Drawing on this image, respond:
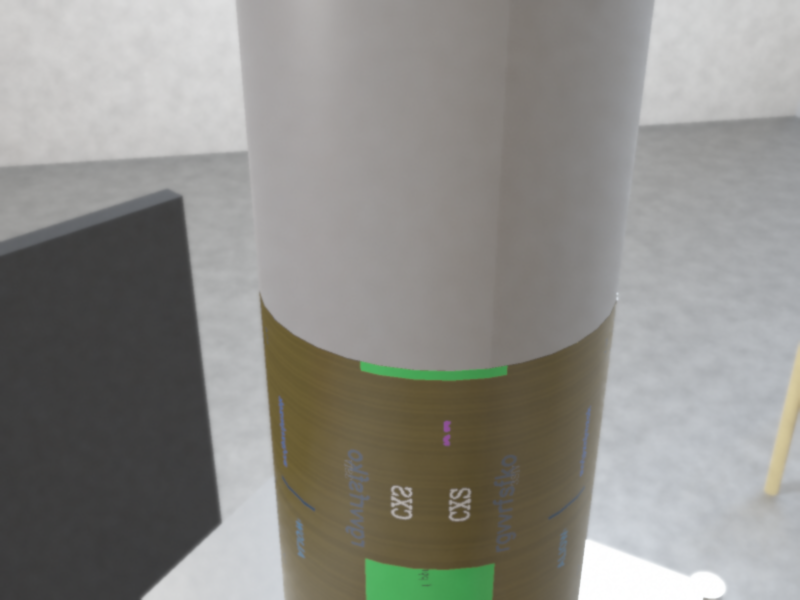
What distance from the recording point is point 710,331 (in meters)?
2.488

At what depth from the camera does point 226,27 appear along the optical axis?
11.189 ft

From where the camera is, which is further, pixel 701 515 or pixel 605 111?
pixel 701 515

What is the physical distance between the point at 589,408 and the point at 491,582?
0.049 m

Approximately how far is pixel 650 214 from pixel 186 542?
2.562 meters

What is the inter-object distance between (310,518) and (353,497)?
20 millimetres

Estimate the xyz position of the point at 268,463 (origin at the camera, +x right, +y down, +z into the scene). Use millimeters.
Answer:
(-278, 345, 2020)

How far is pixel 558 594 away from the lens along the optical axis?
0.250 meters

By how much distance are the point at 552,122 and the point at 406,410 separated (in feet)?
0.224

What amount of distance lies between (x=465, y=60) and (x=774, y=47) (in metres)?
4.080

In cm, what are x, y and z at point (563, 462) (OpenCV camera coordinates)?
(3.8, 3.8, 22.5)

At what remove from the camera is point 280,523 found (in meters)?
0.259

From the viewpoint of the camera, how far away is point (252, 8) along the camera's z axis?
0.184 metres

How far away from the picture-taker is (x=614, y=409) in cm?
218.8

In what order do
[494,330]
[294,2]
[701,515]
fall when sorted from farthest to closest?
[701,515] → [494,330] → [294,2]

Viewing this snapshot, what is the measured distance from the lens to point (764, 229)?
3.030m

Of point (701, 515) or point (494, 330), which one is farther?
point (701, 515)

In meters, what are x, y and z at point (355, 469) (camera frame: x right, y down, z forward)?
(-0.010, 0.039, 0.218)

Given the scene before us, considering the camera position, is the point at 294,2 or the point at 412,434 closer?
the point at 294,2

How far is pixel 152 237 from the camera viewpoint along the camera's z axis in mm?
689

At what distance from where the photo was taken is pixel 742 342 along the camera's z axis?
244.0cm

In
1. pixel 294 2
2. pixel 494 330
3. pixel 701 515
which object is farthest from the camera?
pixel 701 515
